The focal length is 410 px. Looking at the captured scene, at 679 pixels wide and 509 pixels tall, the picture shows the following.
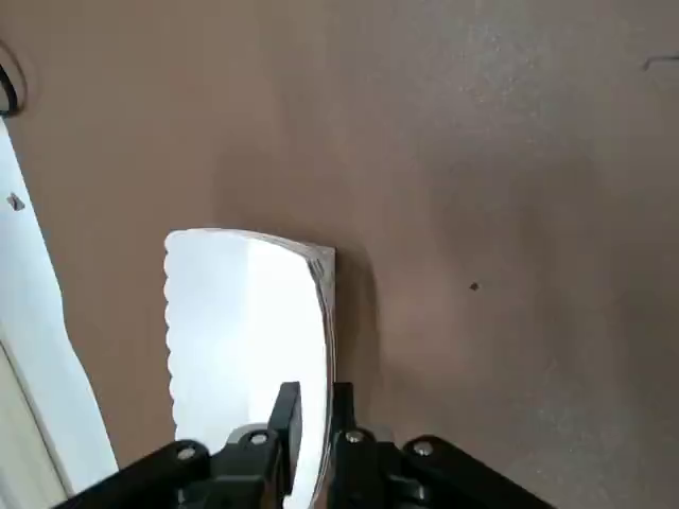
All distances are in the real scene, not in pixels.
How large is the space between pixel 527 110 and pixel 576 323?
79 millimetres

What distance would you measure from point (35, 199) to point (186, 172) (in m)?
0.154

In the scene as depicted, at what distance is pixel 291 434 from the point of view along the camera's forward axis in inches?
5.04

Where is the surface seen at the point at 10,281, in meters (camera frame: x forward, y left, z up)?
(0.340, 0.276, -0.021)

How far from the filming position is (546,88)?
5.47 inches

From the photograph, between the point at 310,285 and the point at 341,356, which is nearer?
the point at 310,285

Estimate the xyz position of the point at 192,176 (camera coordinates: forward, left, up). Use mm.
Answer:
(219, 79, 43)

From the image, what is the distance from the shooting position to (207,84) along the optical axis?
202 millimetres

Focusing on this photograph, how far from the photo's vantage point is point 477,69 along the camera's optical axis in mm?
147

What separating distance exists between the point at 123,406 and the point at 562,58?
334mm

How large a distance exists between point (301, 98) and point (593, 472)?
7.65 inches

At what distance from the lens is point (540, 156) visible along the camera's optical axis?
0.474 feet

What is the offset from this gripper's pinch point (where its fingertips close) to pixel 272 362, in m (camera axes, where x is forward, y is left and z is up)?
(0.010, 0.019, 0.012)

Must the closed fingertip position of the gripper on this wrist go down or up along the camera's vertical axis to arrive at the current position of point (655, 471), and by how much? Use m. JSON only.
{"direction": "down", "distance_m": 0.024}

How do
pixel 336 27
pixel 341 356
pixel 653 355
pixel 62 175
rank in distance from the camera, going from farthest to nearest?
pixel 62 175 > pixel 341 356 > pixel 336 27 > pixel 653 355

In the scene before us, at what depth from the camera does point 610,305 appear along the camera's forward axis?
0.145m

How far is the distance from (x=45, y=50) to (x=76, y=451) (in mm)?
317

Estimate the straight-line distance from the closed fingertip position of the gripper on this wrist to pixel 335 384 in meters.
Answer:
0.014

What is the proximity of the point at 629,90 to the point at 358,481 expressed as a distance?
140 mm

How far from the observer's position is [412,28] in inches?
6.07

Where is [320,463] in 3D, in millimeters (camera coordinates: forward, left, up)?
(167, 8, -85)

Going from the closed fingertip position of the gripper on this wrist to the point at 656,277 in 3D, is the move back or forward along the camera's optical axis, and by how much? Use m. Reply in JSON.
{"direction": "back", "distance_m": 0.019}

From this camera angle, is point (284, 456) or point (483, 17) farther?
point (483, 17)

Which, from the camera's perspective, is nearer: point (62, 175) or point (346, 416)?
point (346, 416)

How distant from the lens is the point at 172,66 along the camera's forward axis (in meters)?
0.209

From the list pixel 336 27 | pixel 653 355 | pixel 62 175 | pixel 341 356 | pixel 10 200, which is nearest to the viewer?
pixel 653 355

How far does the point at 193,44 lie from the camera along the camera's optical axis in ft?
0.658
